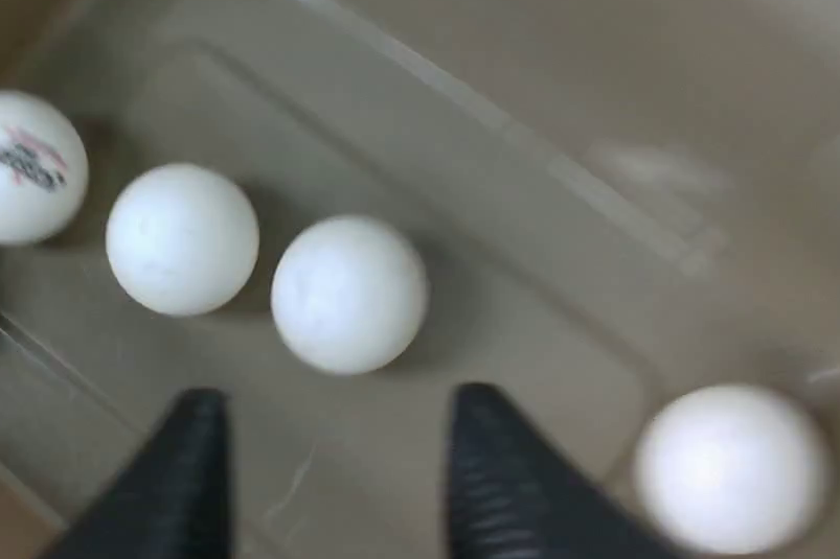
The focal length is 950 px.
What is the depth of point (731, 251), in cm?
25.7
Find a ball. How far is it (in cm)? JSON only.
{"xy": [7, 163], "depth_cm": 24.0}
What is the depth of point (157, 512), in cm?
8.6
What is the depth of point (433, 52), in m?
0.28
